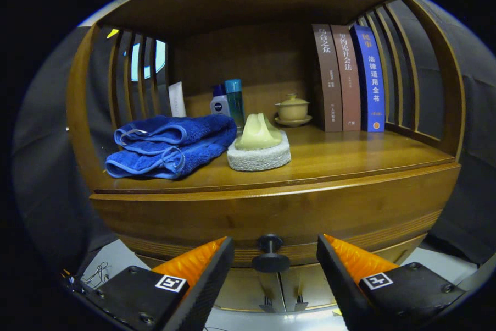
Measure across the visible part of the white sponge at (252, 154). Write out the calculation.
Physical span ≈ 6.8 cm
Edge pixels: (228, 161), (289, 146)
Span in pixels = √((289 - 228)² + (161 - 146)²) = 63 px
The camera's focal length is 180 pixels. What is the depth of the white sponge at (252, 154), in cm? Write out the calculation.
Depth = focal length × physical span / span in pixels = 180 × 6.8 / 63 = 19.4 cm
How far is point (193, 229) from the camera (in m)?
0.157
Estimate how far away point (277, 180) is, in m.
0.163
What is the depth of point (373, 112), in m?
0.290
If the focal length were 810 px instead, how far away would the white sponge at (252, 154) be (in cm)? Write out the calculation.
Depth = focal length × physical span / span in pixels = 810 × 6.8 / 63 = 87.4 cm
